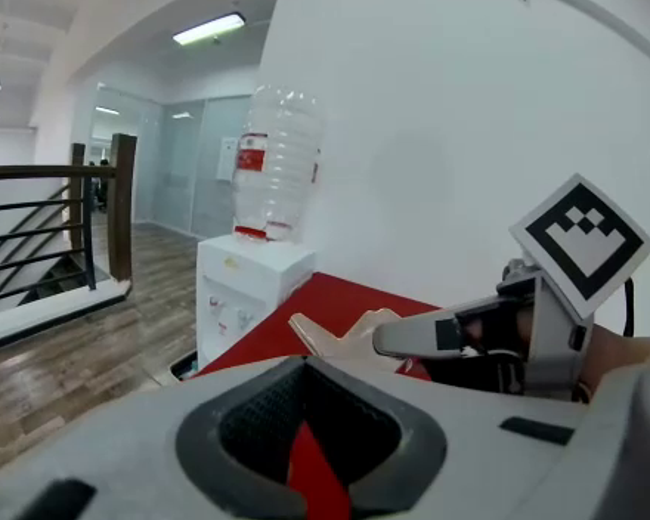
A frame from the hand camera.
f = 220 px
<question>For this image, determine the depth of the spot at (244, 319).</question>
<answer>61 cm</answer>
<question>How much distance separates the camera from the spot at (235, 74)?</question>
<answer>259 cm</answer>
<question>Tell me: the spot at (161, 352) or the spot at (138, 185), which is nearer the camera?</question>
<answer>the spot at (161, 352)</answer>
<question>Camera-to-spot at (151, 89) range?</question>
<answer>265 cm</answer>
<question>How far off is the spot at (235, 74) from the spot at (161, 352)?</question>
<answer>372 cm</answer>
